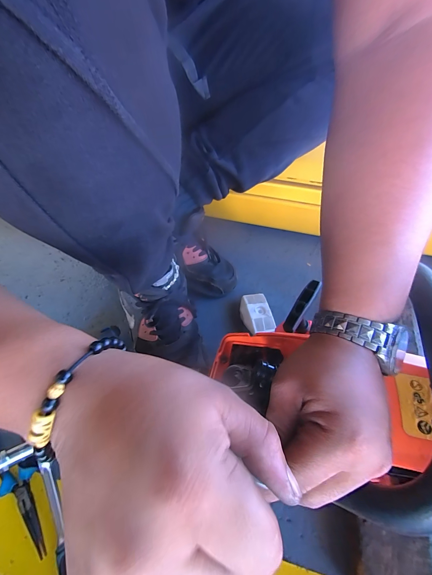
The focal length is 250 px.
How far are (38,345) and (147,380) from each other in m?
0.068

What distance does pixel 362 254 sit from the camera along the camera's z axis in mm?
175

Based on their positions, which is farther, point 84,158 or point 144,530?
point 84,158

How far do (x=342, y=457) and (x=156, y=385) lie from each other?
111mm

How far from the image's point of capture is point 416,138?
0.162 meters

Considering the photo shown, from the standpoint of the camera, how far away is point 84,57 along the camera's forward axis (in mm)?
105

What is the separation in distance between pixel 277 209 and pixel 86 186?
1.545 feet

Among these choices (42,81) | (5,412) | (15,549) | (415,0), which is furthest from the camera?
(15,549)

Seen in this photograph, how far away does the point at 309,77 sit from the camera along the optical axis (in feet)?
1.069

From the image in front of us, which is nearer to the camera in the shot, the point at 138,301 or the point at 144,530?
the point at 144,530

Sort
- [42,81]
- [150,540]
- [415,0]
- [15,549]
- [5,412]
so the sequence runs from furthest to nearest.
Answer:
[15,549] → [415,0] → [5,412] → [42,81] → [150,540]

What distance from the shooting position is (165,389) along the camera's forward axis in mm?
114

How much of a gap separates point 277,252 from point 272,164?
23.2cm

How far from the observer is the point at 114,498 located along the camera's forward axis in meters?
0.090

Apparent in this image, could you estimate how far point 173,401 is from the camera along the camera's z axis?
0.359 ft

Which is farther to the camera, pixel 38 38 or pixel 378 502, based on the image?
pixel 378 502

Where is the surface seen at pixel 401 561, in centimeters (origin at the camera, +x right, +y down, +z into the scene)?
(21.5, 31.9, 28.8)

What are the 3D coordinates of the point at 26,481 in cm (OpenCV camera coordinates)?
(-26.4, 27.1, 34.6)

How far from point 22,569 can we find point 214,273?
1.566ft

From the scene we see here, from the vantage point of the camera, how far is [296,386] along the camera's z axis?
0.168 metres

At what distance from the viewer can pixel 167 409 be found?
0.348 ft

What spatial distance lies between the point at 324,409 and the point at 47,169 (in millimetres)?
209

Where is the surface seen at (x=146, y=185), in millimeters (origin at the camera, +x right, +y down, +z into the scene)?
(-52, -76, 185)
